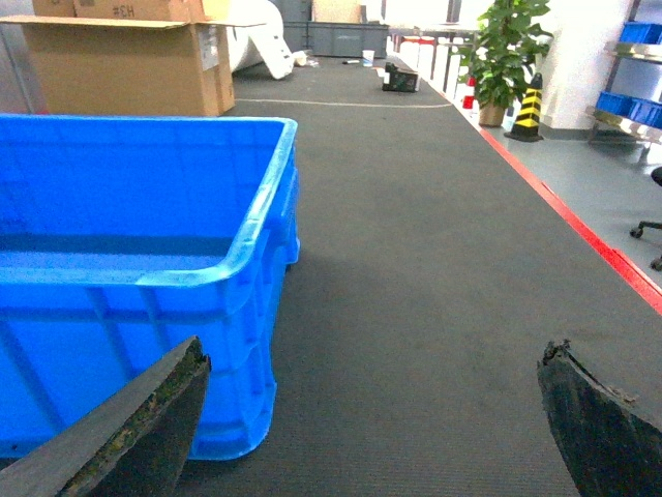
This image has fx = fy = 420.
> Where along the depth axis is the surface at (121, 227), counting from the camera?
Close to 544 mm.
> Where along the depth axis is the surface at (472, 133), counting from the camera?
Close to 1141 mm.
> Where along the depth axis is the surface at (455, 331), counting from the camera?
Close to 433 mm.
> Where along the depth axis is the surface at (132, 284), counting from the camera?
Close to 207 mm.
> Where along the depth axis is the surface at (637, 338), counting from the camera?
Close to 436 mm.
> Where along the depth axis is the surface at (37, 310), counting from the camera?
Close to 224 mm.
